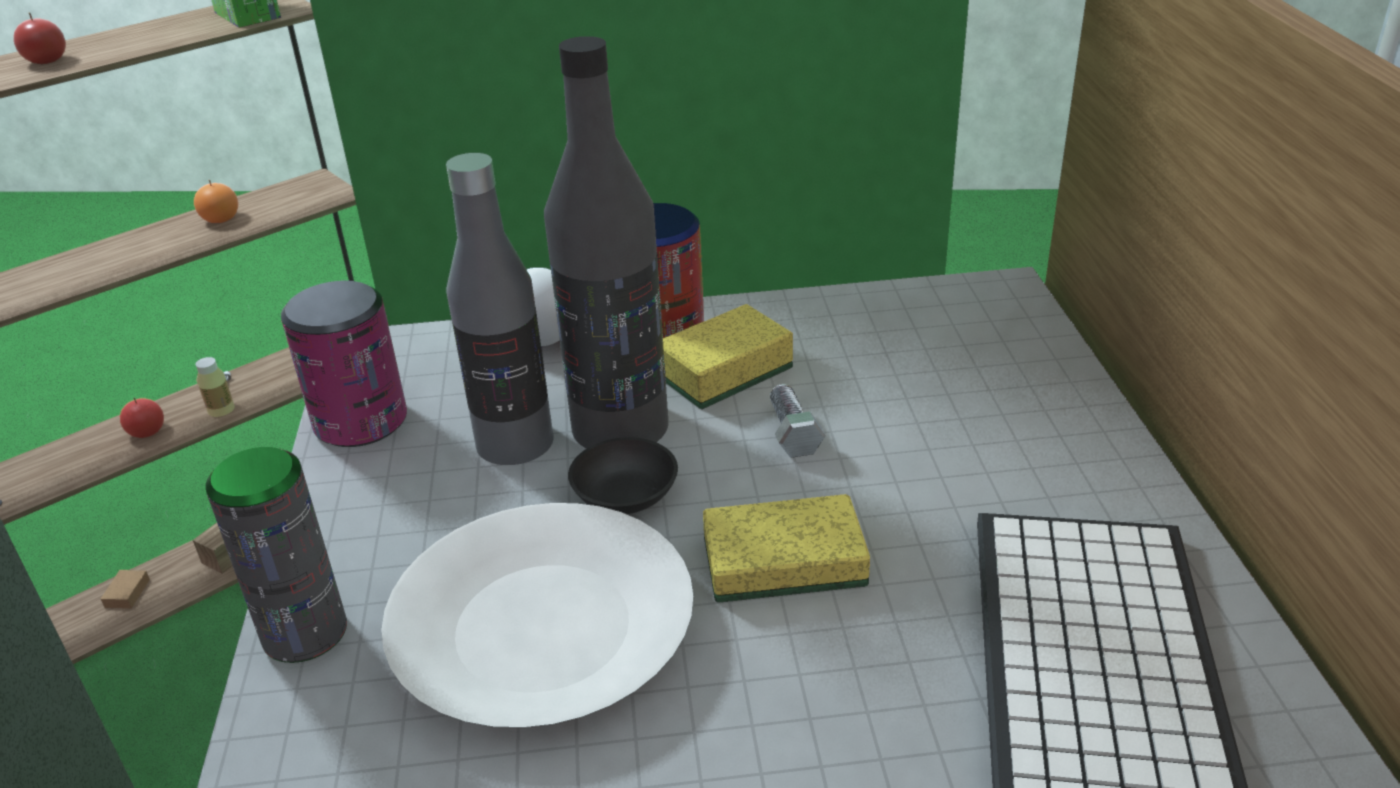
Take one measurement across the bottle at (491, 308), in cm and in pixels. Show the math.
Real span ≈ 5.8 cm
Endpoints: (451, 315), (534, 302)
Span in pixels = √((534 − 451)² + (315 − 302)²) = 84 px
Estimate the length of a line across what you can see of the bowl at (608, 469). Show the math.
Real span ≈ 7.3 cm
Endpoints: (573, 460), (671, 485)
Span in pixels = √((671 − 573)² + (485 − 460)²) = 101 px
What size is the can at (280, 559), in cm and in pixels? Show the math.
Real span ≈ 13.8 cm
Endpoints: (244, 450), (313, 658)
Span in pixels = √((313 − 244)² + (658 − 450)²) = 219 px
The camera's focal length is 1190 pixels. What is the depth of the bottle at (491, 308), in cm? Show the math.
Depth = focal length × real span ÷ span in pixels = 1190 × 5.8 ÷ 84 = 82.2 cm
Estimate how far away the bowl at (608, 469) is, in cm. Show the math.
Depth = focal length × real span ÷ span in pixels = 1190 × 7.3 ÷ 101 = 86.0 cm
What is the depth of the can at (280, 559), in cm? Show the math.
Depth = focal length × real span ÷ span in pixels = 1190 × 13.8 ÷ 219 = 75.0 cm
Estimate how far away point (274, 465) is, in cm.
68.2
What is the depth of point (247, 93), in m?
3.218
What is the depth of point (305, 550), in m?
0.696
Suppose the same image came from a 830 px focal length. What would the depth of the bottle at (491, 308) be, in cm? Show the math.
Depth = focal length × real span ÷ span in pixels = 830 × 5.8 ÷ 84 = 57.3 cm
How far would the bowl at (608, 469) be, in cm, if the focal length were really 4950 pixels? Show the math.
Depth = focal length × real span ÷ span in pixels = 4950 × 7.3 ÷ 101 = 357.8 cm
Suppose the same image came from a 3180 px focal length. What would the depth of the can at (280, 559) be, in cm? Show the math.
Depth = focal length × real span ÷ span in pixels = 3180 × 13.8 ÷ 219 = 200.4 cm
